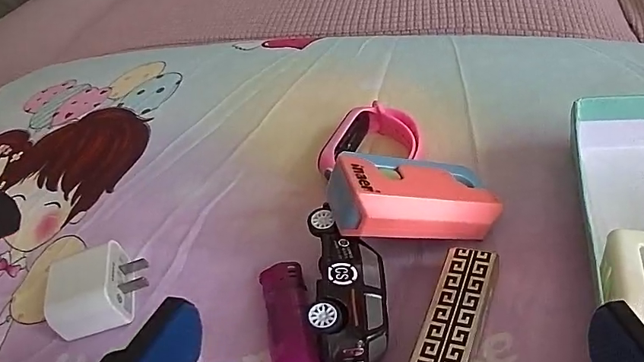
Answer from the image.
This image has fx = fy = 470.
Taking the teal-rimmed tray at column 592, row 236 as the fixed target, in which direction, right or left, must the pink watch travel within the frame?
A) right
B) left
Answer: A) right
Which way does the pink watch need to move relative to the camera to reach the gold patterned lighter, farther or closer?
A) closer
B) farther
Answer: A) closer
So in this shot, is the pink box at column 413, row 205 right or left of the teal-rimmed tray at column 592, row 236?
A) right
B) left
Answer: B) left
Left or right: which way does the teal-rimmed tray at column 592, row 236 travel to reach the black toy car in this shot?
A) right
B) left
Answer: B) left
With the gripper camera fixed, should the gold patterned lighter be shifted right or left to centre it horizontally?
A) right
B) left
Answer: B) left
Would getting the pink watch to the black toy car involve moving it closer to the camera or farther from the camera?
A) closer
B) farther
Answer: A) closer
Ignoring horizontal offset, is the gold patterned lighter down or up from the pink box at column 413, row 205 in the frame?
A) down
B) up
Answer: A) down
